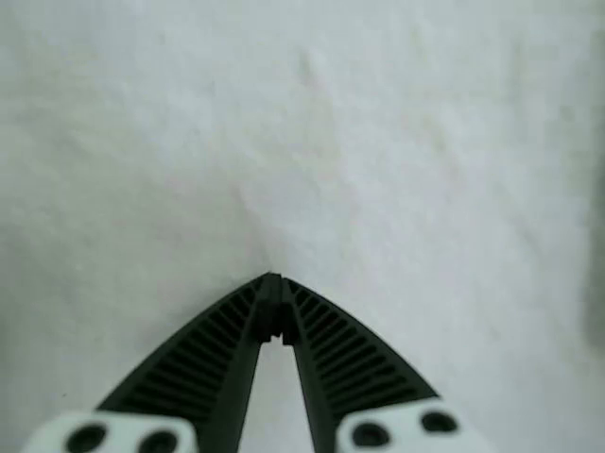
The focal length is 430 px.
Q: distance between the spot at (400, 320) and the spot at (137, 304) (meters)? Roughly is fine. Around 0.08 meters.
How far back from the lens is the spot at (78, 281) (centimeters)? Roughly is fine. Around 13 centimeters.
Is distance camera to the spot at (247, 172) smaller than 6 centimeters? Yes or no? No.
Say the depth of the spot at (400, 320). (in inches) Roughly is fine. Around 5 inches.
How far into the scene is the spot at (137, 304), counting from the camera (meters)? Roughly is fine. Around 0.13 meters.
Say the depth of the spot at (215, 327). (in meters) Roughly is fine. Around 0.10 meters.
